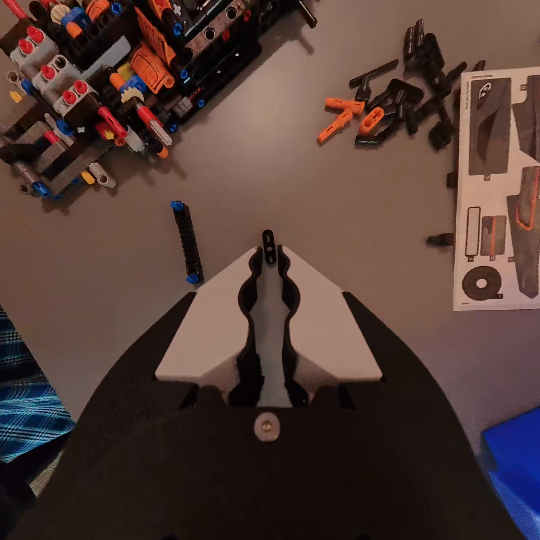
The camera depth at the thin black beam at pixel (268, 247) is 15 centimetres.
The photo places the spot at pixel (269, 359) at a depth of 16 centimetres.
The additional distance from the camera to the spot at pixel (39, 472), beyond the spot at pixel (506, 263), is 15 centimetres.
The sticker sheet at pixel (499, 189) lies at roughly 15 centimetres from the camera.
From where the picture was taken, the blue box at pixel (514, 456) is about 13 centimetres away.
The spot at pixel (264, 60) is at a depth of 15 centimetres.
